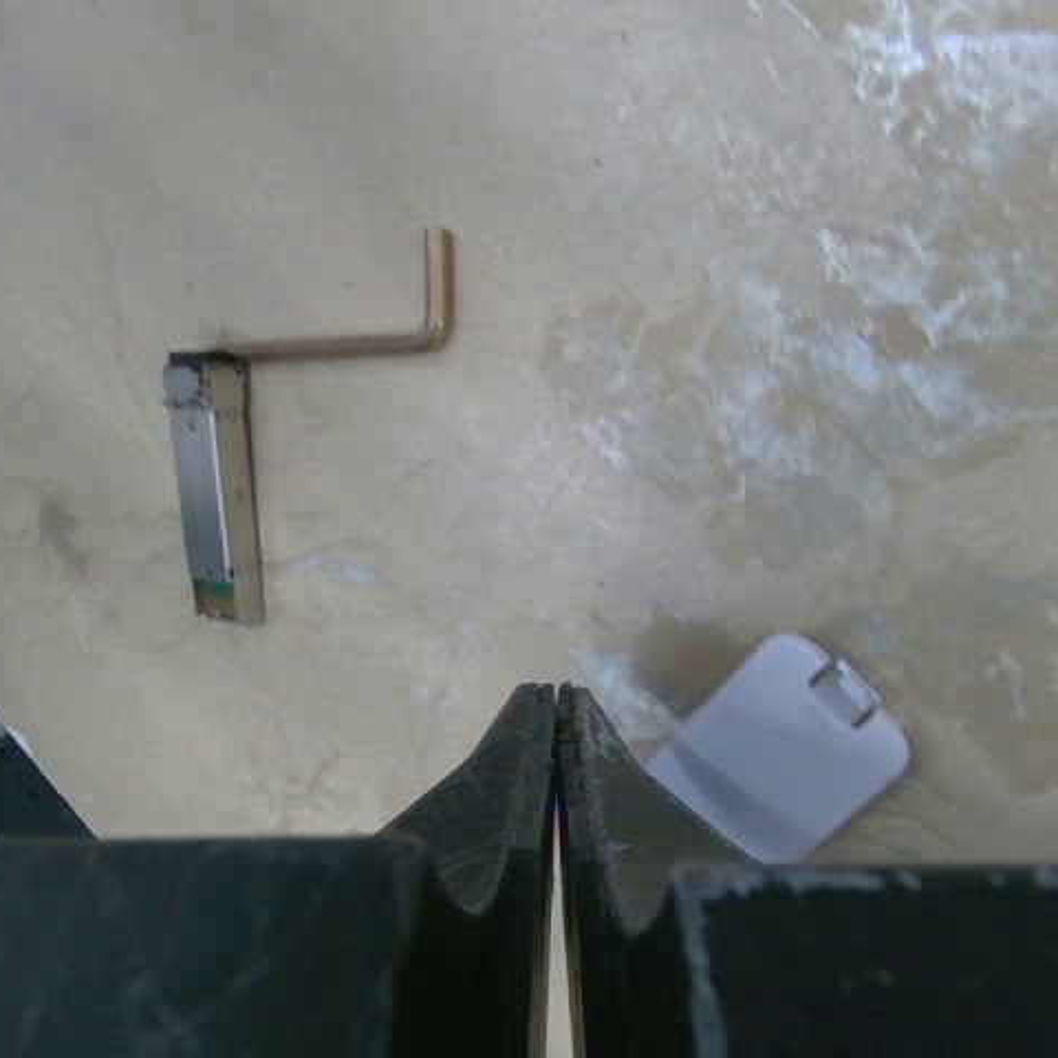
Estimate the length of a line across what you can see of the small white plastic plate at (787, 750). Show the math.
Actual span ≈ 2.8 cm
Edge pixels: (719, 690), (851, 817)
Span in the image = √((851 − 719)² + (817 − 690)²) = 183 px
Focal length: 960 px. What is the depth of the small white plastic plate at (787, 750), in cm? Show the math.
Distance = focal length × actual span ÷ span in the image = 960 × 2.8 ÷ 183 = 14.7 cm
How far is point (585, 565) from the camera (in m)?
0.168
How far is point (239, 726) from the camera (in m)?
0.220
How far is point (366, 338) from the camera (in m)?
0.180
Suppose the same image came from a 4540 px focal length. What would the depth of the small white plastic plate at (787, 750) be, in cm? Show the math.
Distance = focal length × actual span ÷ span in the image = 4540 × 2.8 ÷ 183 = 69.5 cm
